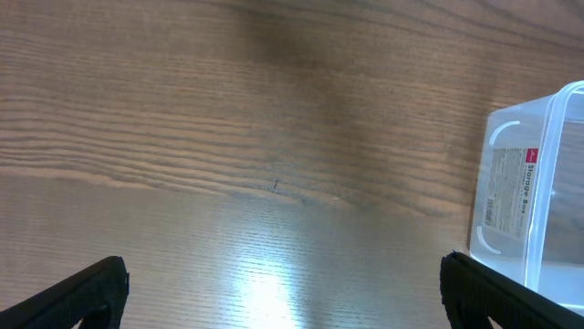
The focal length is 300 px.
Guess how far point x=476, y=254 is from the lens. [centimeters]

roughly 31.6 centimeters

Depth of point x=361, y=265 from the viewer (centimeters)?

roughly 32.6 centimeters

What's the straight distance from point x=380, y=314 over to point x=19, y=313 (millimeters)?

roughly 339 millimeters

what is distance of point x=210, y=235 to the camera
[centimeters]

roughly 32.1 centimeters

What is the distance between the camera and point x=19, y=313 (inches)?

roughly 2.4 inches

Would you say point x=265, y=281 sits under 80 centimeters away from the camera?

yes

